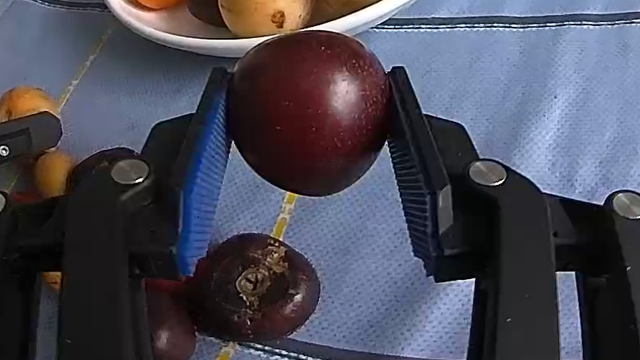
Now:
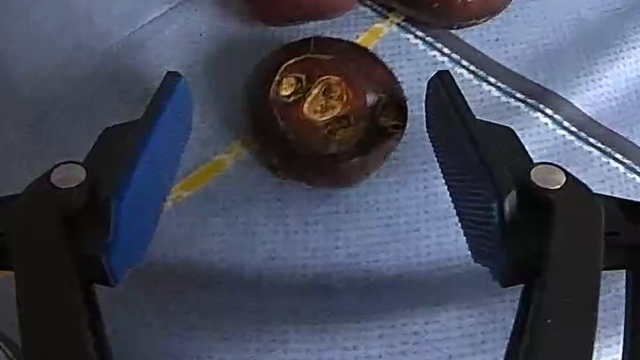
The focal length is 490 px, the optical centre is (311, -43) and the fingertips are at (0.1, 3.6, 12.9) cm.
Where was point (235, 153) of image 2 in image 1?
out of view
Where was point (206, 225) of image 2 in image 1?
out of view
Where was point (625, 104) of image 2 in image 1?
[457, 333]
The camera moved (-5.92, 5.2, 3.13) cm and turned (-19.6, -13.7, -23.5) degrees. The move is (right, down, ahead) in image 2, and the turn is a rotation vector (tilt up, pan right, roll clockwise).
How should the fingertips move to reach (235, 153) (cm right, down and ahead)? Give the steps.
In image 1: out of view, so can't triangulate
Depth by eye ≈ 12.6 cm
Right of the camera ≈ -2.1 cm
Down from the camera ≈ 5.4 cm
Offset = (right, down, depth) − fingertips = (-2.1, 5.4, 12.6) − (0.1, 3.6, 12.9) = (-2.2, 1.8, -0.3) cm
Would closing now pinch that exact spot? maybe
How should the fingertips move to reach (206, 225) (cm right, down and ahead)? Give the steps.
In image 1: out of view, so can't triangulate
Depth by eye ≈ 11.2 cm
Right of the camera ≈ -2.7 cm
Down from the camera ≈ 7.0 cm
Offset = (right, down, depth) − fingertips = (-2.7, 7.0, 11.2) − (0.1, 3.6, 12.9) = (-2.8, 3.4, -1.7) cm
Would closing now pinch that exact spot? no
